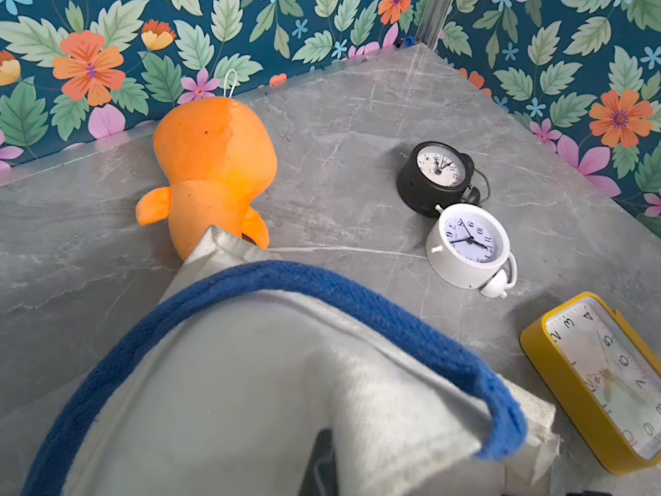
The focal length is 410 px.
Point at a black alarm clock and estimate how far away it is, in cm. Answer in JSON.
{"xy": [436, 173], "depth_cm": 50.3}
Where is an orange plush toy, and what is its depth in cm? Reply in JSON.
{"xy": [213, 147], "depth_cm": 40.4}
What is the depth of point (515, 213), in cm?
57.1
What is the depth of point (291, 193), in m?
0.508
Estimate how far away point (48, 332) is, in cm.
36.1
